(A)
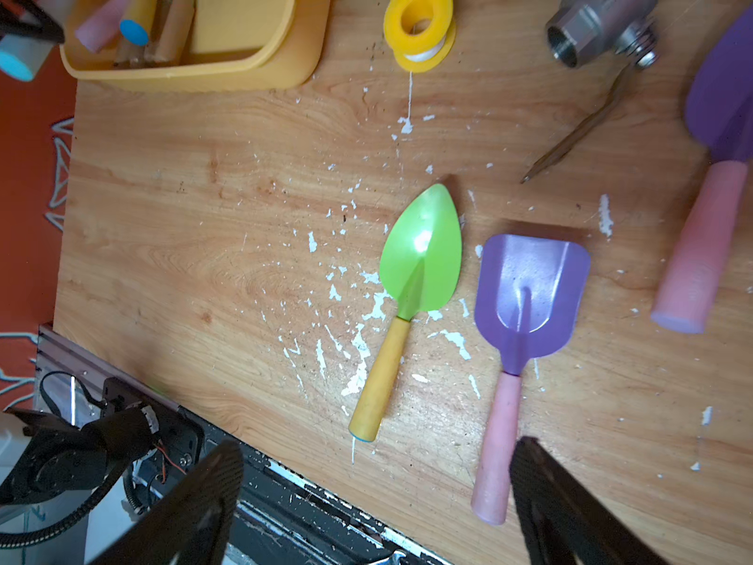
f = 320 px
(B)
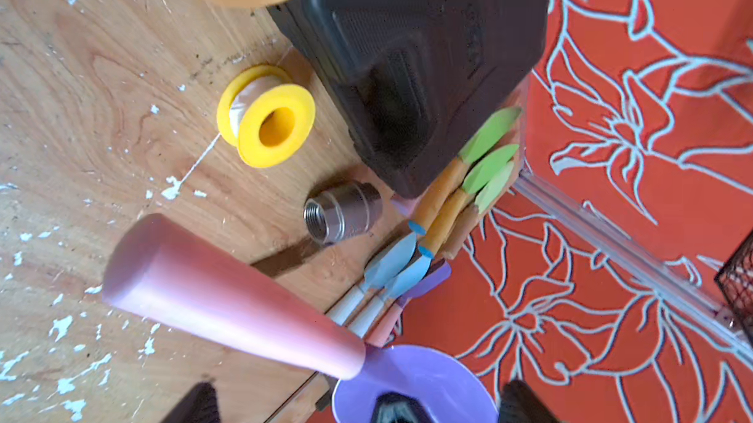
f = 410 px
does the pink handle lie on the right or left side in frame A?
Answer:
right
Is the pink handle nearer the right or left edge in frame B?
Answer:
left
